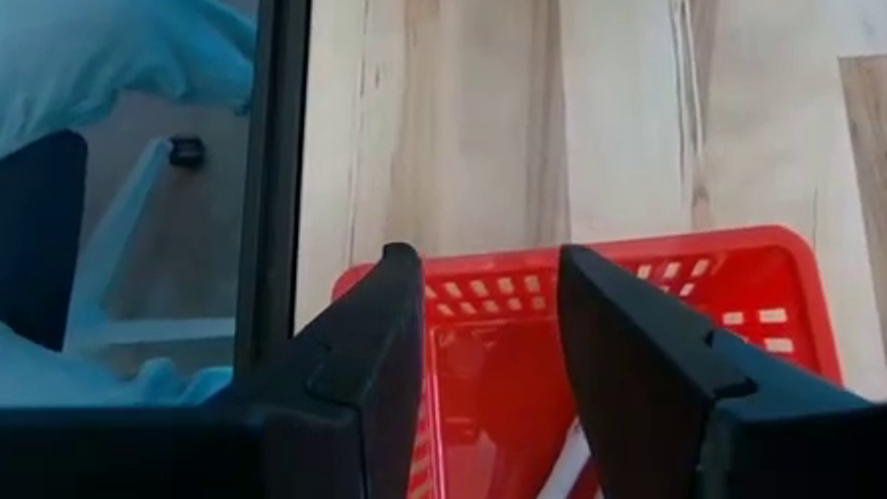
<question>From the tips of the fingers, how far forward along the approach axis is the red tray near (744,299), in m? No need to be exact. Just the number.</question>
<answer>0.05</answer>
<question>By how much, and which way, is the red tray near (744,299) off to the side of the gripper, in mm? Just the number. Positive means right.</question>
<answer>67</answer>
